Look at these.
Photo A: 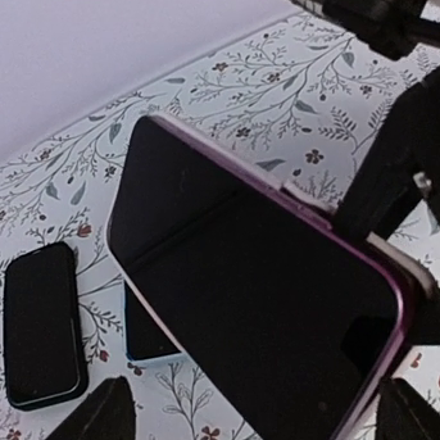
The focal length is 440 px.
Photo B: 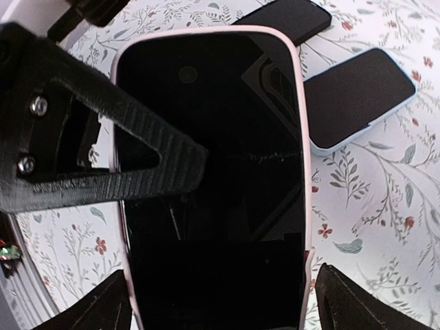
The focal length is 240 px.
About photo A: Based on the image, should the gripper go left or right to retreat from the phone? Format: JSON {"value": "right"}
